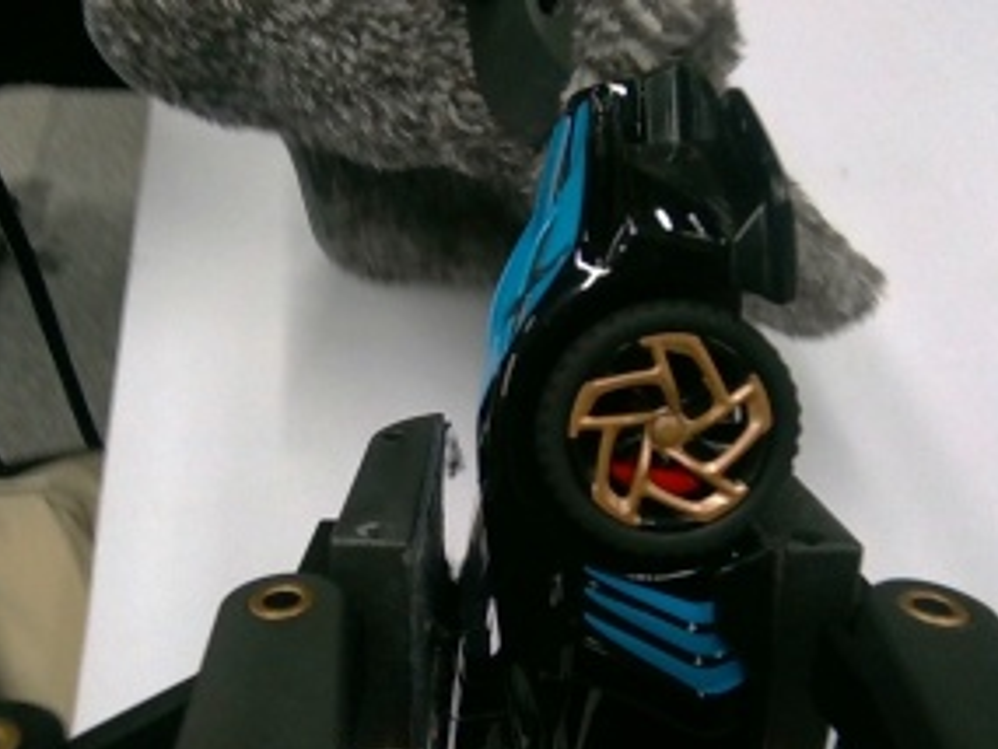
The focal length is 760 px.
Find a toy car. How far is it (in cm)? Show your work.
Position in the image: (639, 400)
Opposite edges: (480, 441), (786, 475)
Size in the image = sqrt((786 - 480)^2 + (475 - 441)^2) = 308 px
Actual size: about 2.9 cm
Distance from the camera = focal length * actual size / size in the image = 760 * 2.9 / 308 = 7.2 cm
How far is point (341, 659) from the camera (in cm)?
6.0
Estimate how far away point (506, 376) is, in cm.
7.1
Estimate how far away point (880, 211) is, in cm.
26.7
